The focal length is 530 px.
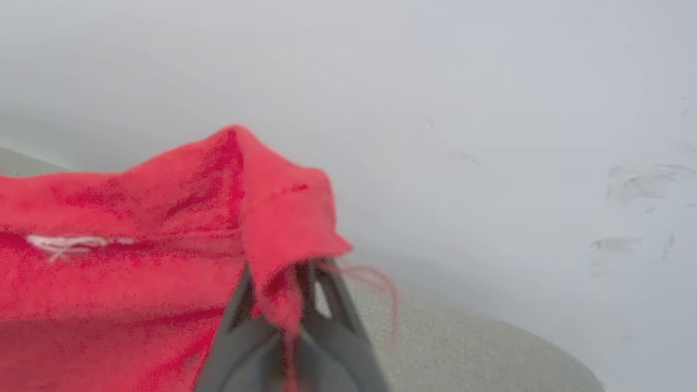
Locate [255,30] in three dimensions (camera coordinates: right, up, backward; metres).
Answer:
(-0.101, 0.179, -0.565)

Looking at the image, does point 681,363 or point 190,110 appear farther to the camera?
point 681,363

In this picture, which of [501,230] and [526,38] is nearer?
[526,38]

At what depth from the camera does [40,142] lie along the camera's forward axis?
71.8 centimetres

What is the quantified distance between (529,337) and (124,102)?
55.0 cm

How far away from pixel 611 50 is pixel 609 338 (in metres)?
0.433

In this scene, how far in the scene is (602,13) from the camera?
1.658ft

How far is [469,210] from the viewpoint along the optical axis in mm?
666

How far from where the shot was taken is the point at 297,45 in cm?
56.7

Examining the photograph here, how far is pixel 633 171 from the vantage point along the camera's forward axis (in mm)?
599

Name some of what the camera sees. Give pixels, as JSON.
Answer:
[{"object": "small white tag", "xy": [72, 244]}]

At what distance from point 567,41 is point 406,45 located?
0.491 ft

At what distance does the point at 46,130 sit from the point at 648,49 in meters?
0.727

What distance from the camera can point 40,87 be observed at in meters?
0.659

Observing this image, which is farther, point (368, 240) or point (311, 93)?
point (368, 240)

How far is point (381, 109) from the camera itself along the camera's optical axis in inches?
23.58

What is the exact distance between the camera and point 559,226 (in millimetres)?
661

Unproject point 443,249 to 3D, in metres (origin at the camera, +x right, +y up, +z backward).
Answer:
(0.123, -0.069, -0.710)
